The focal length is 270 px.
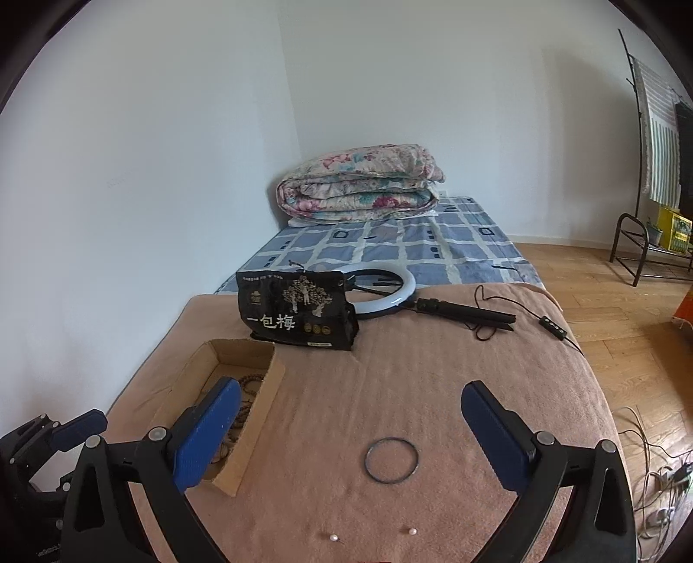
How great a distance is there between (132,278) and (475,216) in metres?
1.306

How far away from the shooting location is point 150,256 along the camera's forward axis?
0.559 meters

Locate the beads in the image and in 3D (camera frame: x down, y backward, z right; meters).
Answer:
(249, 389), at (0.154, -0.419, -0.170)

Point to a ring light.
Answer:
[389, 290]

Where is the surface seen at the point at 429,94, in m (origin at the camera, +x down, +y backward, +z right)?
(-1.172, -1.126, 0.460)

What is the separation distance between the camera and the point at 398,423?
0.344 m

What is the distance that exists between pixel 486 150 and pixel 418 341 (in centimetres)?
140.5

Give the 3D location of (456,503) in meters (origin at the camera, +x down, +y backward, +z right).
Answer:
(0.241, -0.230, 0.129)

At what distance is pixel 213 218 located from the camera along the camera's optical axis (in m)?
0.802

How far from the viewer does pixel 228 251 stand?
0.897m

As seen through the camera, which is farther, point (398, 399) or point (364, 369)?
point (364, 369)

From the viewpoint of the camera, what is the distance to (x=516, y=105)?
3.318 feet

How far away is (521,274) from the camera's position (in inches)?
24.79

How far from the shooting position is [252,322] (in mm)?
522

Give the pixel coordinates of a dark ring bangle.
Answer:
(391, 460)

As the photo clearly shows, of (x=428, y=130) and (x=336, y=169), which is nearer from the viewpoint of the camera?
(x=336, y=169)

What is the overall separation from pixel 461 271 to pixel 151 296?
844mm

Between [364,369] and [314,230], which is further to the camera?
[314,230]

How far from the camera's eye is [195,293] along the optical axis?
73.6 cm

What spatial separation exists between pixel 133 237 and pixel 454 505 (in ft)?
2.705

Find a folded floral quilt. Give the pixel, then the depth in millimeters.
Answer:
[360,186], 1087 millimeters
